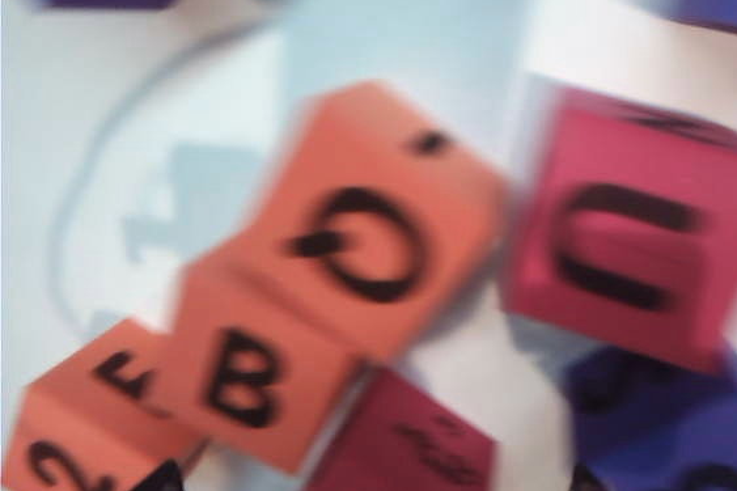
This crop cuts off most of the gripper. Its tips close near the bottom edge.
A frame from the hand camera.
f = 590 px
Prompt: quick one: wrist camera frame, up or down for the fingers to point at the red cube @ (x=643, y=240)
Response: Up.

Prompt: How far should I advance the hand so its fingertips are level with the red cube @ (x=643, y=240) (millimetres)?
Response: 50 mm.

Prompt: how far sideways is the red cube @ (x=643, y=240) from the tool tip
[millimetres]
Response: 55 mm to the right.

